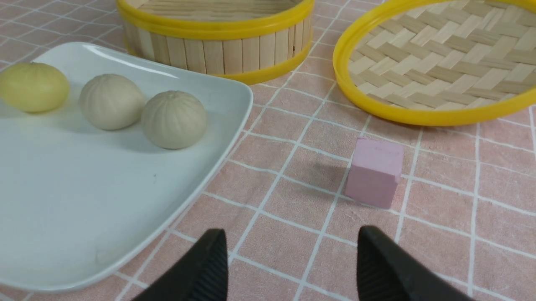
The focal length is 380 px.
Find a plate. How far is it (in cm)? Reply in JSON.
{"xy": [97, 188], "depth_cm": 28.7}
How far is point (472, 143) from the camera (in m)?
0.34
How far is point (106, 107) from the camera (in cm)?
31.6
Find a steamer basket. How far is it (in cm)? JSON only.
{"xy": [239, 40], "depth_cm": 37.0}
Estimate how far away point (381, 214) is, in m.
0.28
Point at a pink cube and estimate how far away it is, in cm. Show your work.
Pixel: (374, 174)
Edges: (367, 203), (382, 141)
Size in pixels = √((382 - 367)² + (203 - 141)²) = 64 px
Physical size ≈ 4.8 cm
Distance from the camera = focal length · physical size / size in pixels = 380 · 4.8 / 64 = 28.5 cm
